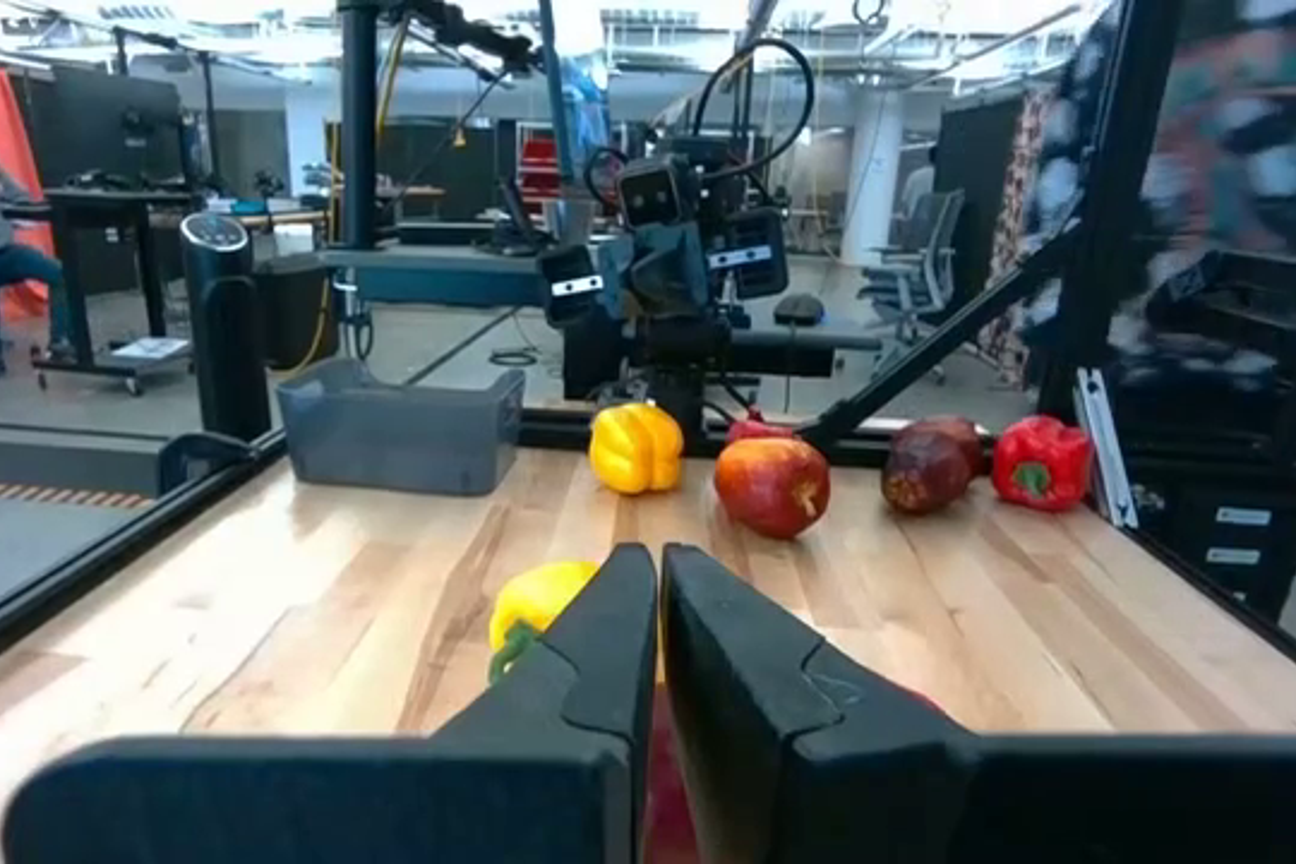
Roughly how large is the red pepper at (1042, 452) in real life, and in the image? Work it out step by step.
Physical span ≈ 7.5 cm
Opposite edges: (1038, 507), (1046, 418)
Span in pixels = √((1046 − 1038)² + (507 − 418)²) = 89 px
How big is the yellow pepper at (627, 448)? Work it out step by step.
Physical span ≈ 7.7 cm
Opposite edges: (591, 448), (682, 448)
Span in pixels = 682 − 591 = 91 px
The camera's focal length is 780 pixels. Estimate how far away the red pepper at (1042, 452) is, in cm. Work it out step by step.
Depth = focal length × physical span / span in pixels = 780 × 7.5 / 89 = 65.7 cm
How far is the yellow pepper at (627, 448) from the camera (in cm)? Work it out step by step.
Depth = focal length × physical span / span in pixels = 780 × 7.7 / 91 = 66.0 cm
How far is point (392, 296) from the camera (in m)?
1.11
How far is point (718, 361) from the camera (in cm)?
74.3
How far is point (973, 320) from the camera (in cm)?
70.4
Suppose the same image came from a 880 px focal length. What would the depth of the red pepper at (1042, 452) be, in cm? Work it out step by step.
Depth = focal length × physical span / span in pixels = 880 × 7.5 / 89 = 74.2 cm
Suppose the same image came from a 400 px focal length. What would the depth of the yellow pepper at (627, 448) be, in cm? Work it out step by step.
Depth = focal length × physical span / span in pixels = 400 × 7.7 / 91 = 33.8 cm
